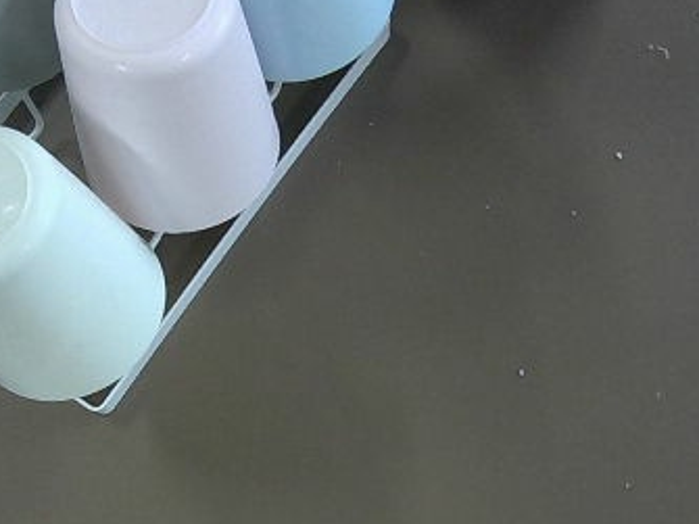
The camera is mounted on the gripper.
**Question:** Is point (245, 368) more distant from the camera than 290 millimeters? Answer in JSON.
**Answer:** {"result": true}

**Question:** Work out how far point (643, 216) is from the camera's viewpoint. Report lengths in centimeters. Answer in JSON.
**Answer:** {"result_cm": 46}

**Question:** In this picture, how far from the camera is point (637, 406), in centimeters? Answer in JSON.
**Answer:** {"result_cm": 43}

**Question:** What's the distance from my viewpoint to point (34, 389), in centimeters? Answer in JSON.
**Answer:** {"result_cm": 35}

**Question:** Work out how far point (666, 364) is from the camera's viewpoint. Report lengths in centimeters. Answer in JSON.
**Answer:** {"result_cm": 44}

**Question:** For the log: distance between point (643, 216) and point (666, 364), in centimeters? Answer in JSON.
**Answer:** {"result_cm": 7}

